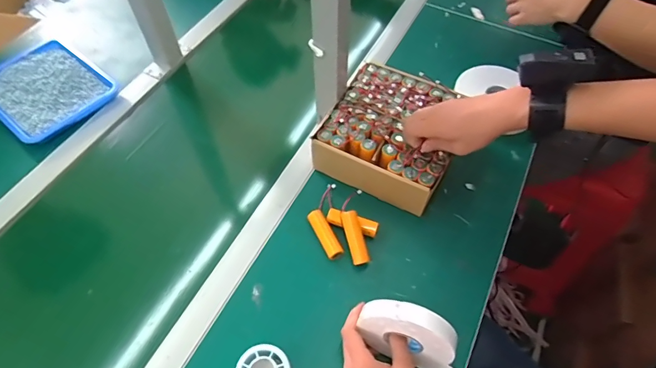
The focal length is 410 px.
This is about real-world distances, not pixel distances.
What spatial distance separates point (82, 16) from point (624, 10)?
957mm

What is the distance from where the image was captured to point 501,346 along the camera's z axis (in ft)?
2.008

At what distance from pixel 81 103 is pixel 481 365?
77.0 cm

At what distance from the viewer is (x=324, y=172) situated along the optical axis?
63.0 cm

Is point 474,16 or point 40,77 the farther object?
point 474,16

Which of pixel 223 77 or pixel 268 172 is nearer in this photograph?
pixel 223 77

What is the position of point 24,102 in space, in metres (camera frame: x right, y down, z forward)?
(-0.517, -0.138, 0.695)

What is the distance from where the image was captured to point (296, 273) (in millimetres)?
544

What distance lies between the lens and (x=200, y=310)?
1.683 feet

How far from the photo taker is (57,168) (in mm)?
667

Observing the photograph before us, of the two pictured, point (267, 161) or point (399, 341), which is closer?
point (399, 341)

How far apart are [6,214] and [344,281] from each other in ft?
1.670

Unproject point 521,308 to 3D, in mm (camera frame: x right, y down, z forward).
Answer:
(606, 392, 1279)

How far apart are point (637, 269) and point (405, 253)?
2.443ft

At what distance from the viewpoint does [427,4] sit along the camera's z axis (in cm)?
88.9

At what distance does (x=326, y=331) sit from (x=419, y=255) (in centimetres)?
16.5

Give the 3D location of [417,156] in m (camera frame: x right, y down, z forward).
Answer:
(0.123, -0.038, 0.562)

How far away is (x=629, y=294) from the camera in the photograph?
94.7cm

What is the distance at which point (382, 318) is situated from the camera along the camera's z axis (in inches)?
16.54

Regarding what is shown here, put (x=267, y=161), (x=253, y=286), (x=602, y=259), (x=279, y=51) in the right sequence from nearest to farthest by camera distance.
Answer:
(x=253, y=286)
(x=602, y=259)
(x=279, y=51)
(x=267, y=161)

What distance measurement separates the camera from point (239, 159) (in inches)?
73.82

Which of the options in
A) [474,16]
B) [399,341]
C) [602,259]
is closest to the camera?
[399,341]

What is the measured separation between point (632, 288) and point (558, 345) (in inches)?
12.38
